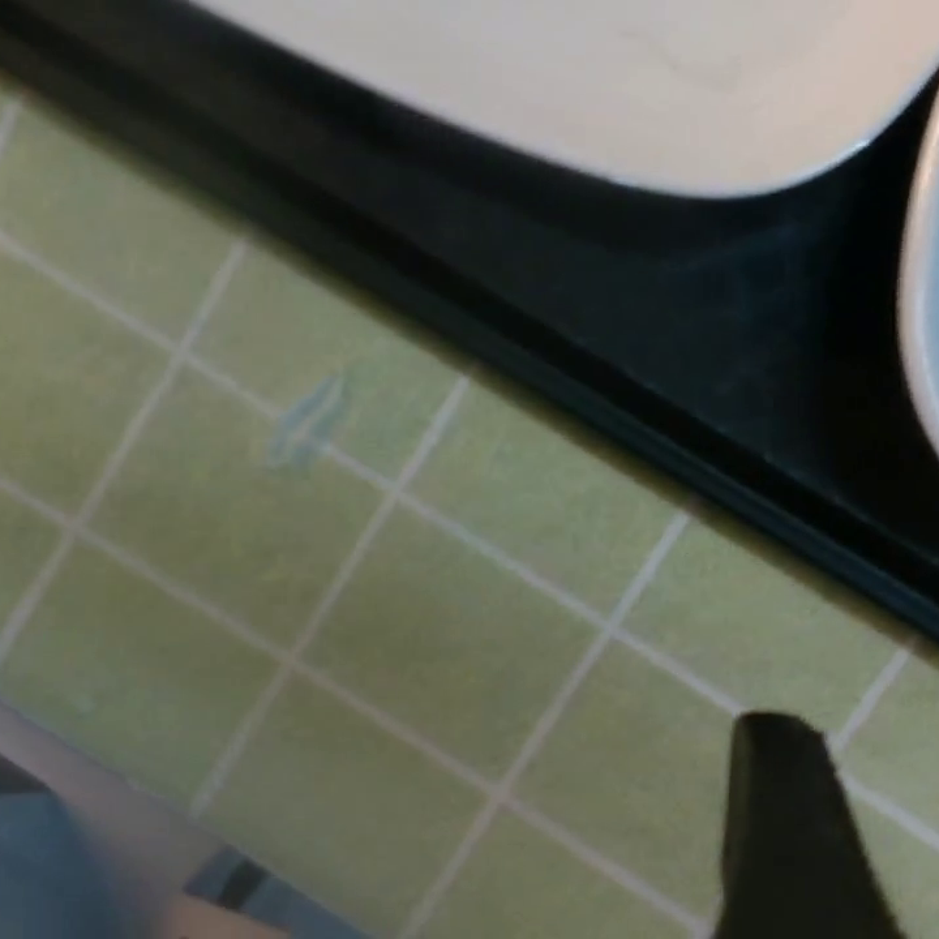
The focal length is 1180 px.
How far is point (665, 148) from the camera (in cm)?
18.9
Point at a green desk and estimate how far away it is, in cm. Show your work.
Pixel: (211, 523)
Edge pixels: (203, 822), (475, 371)
Span in the image = √((475 − 203)² + (822 − 371)²) = 527 px
Physical span ≈ 10.1 cm
Depth = focal length × physical span ÷ span in the image = 1180 × 10.1 ÷ 527 = 22.6 cm
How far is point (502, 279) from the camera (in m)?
0.212
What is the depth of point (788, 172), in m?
0.185
